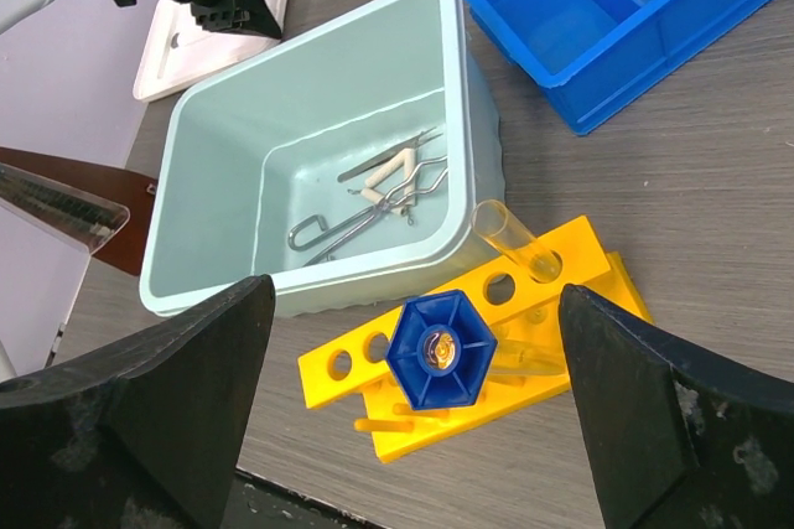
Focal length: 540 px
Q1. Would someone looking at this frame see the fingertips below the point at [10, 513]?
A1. no

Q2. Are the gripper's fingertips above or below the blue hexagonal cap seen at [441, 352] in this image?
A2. above

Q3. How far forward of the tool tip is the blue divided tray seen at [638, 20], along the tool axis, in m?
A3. 0.254 m

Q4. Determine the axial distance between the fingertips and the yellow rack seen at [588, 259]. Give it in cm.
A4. 10.5 cm

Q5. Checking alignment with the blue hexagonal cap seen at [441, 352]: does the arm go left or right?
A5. right

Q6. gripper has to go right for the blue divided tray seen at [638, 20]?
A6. yes

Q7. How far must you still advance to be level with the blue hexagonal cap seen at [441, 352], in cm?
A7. 3.3 cm

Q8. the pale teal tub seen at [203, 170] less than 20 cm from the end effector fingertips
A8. no

